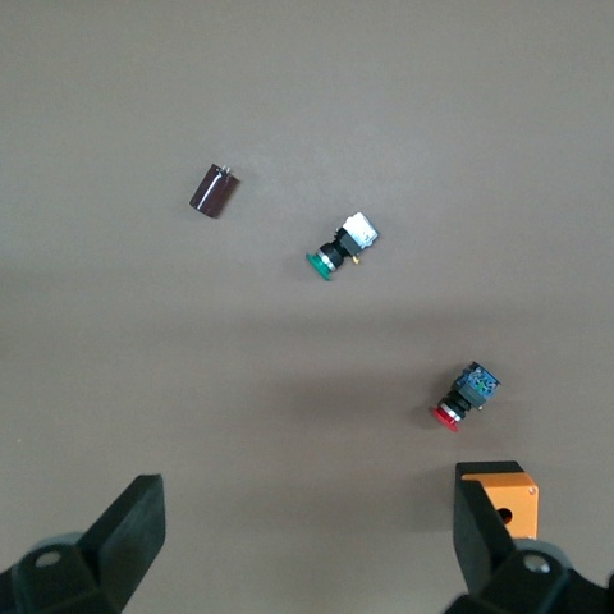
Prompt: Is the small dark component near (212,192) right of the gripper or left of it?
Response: Left

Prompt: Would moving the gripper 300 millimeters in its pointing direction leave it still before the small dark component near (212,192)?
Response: Yes

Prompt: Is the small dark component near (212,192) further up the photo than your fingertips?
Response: Yes

